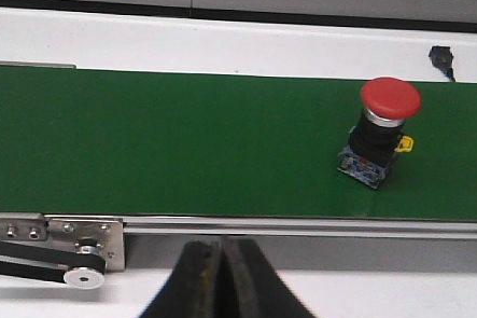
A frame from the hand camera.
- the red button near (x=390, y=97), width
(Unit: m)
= 0.038
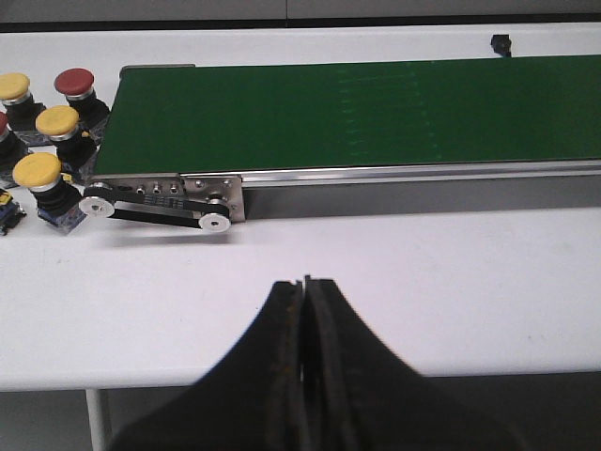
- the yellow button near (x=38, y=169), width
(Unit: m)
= 0.038
